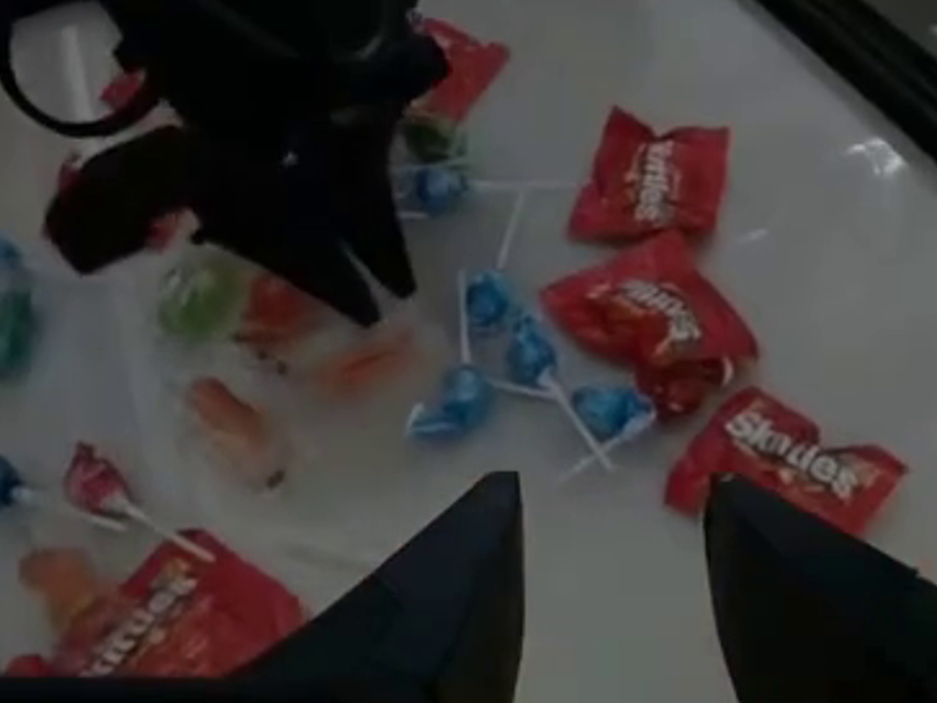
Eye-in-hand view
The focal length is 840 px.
1. Would the tool's pointing direction hit within 29 mm of the red packet at pixel x=652, y=191? (Y/N)
N.
2. What's the approach-axis offset to the red packet at pixel x=652, y=191 from the fingertips? Report lengths in millimetres.
Looks like 321 mm.
